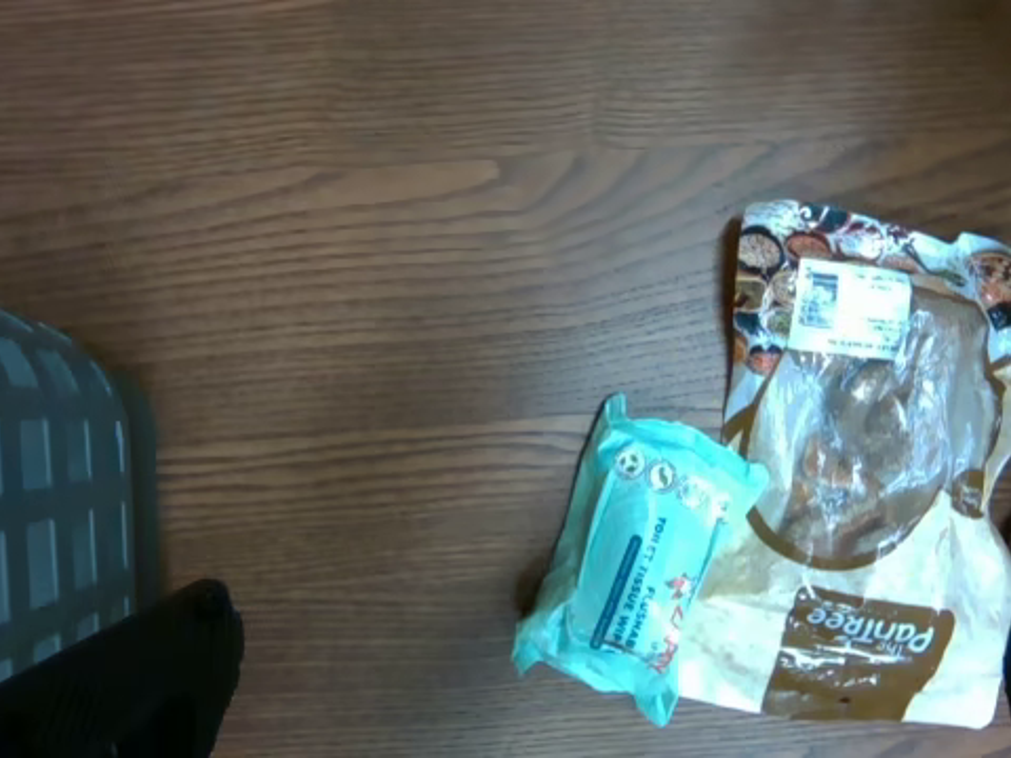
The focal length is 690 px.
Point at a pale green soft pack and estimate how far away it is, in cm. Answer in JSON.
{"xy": [668, 487], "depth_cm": 29.2}
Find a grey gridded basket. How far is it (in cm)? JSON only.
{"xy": [22, 556], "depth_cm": 20.4}
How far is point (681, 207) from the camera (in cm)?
32.5
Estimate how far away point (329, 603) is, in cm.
31.0
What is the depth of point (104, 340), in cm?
31.2
